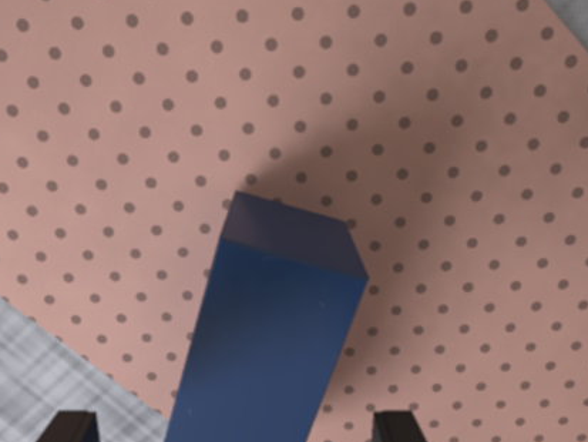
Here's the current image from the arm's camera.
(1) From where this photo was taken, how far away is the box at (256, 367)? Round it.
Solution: approx. 14 centimetres
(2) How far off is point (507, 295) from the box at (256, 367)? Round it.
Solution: approx. 11 centimetres
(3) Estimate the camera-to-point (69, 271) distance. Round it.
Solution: approx. 18 centimetres
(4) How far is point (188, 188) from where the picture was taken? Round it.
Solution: approx. 17 centimetres
